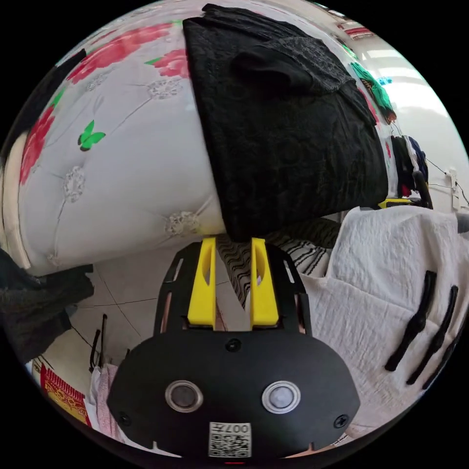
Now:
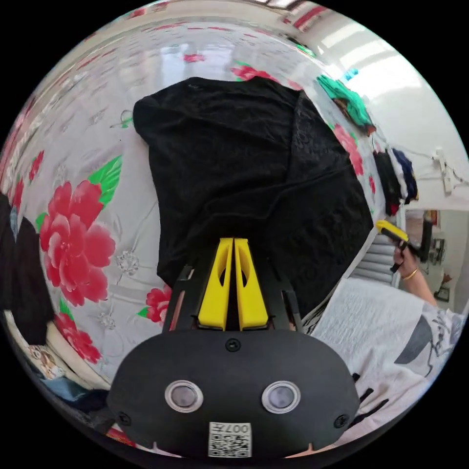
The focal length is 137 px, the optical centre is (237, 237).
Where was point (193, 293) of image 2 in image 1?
on the gripper
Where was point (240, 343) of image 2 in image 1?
on the gripper
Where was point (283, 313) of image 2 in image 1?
on the gripper
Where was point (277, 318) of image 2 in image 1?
on the gripper
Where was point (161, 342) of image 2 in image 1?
on the gripper
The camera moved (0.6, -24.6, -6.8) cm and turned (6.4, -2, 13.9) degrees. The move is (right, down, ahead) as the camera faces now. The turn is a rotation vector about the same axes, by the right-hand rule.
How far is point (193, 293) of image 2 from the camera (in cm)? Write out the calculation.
Same point in image 1: it moves with the camera, so can't triangulate
Depth by eye: about 7.2 cm
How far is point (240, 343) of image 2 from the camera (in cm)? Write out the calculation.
Same point in image 1: it moves with the camera, so can't triangulate
Depth by eye: about 4.6 cm
